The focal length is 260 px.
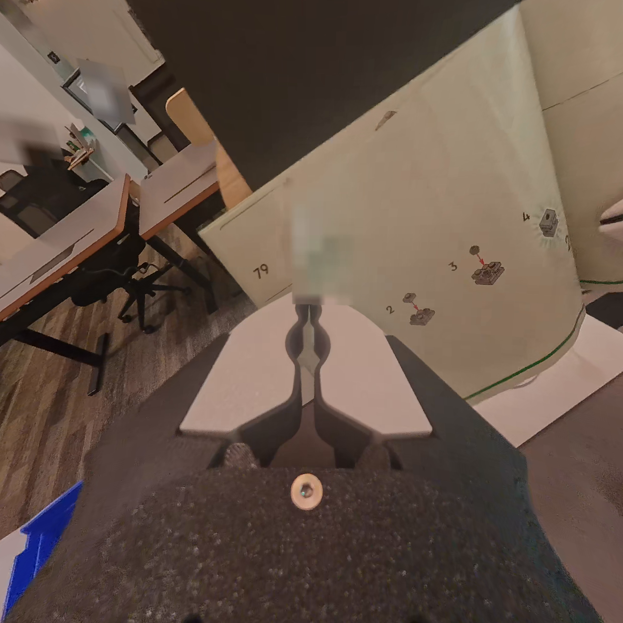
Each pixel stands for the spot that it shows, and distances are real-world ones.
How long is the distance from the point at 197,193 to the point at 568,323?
52.96 inches

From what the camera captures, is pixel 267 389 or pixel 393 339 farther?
pixel 393 339

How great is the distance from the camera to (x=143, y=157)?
3535 mm

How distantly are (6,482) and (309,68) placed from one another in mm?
2846

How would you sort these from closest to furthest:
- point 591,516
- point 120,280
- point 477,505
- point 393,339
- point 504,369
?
point 477,505 < point 393,339 < point 504,369 < point 591,516 < point 120,280

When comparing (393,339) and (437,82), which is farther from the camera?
(437,82)

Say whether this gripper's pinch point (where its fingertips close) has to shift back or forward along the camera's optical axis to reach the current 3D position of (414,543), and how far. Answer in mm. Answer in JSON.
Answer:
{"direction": "back", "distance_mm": 101}

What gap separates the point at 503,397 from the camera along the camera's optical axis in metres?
0.319

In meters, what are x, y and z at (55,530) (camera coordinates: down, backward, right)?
(0.341, -0.408, -0.400)

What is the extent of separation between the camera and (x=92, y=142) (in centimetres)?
298.0

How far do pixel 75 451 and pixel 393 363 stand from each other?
2.293 meters

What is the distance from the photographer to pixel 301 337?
105 millimetres

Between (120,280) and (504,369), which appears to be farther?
(120,280)

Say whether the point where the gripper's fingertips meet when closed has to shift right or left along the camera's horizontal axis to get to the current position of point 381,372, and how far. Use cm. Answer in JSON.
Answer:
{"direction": "right", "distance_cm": 2.3}

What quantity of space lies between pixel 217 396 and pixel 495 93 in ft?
0.614

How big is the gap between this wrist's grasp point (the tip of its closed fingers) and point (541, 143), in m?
0.153

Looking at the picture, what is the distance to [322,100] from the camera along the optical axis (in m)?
0.128

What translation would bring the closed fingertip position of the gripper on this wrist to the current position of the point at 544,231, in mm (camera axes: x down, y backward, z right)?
(-38, -10, 139)

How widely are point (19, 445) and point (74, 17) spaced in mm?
5526

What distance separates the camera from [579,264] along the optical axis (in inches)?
6.96

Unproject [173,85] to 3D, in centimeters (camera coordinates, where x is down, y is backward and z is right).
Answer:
(-147.4, -170.2, -89.7)

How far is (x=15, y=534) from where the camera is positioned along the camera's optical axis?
1.491ft

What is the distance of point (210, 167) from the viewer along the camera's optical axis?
1284 mm

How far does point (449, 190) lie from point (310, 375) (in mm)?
358

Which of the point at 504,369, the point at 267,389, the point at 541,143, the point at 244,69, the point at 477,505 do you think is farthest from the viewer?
the point at 504,369

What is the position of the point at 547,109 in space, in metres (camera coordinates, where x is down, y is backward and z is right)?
(-0.112, -0.145, 0.131)

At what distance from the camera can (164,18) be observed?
110mm
